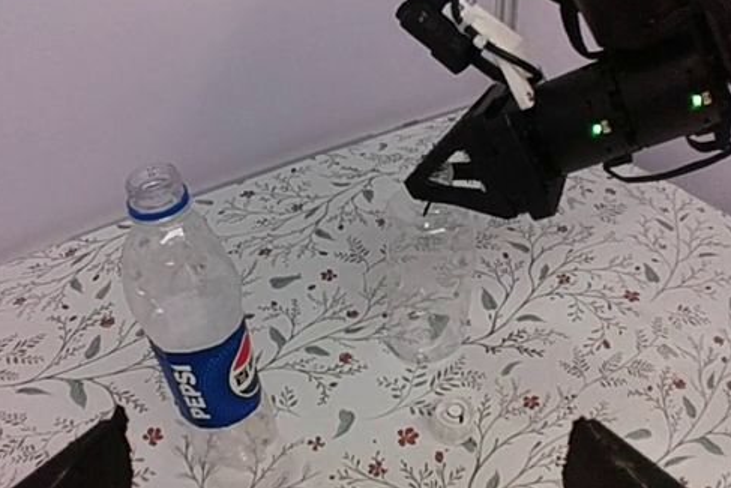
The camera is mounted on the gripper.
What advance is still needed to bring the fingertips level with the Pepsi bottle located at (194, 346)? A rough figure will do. roughly 5in
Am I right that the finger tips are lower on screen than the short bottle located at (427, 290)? yes
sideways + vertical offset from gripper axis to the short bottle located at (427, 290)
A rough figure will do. right: 3in, down: 8in
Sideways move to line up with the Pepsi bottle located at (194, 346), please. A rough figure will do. left: 3in
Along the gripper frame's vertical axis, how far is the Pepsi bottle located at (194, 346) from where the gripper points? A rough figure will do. down: 4in
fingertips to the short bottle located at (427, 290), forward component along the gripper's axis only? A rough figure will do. roughly 13in
